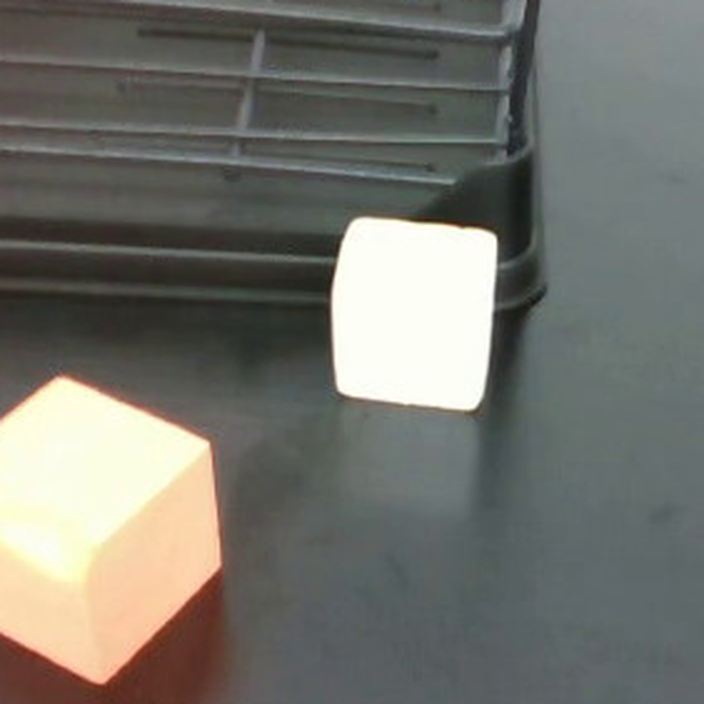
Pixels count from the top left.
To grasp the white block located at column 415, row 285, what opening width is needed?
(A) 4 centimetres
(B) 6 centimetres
A
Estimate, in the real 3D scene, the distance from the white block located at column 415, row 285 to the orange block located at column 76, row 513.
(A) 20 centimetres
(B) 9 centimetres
B
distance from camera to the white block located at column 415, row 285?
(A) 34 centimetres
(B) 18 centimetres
A
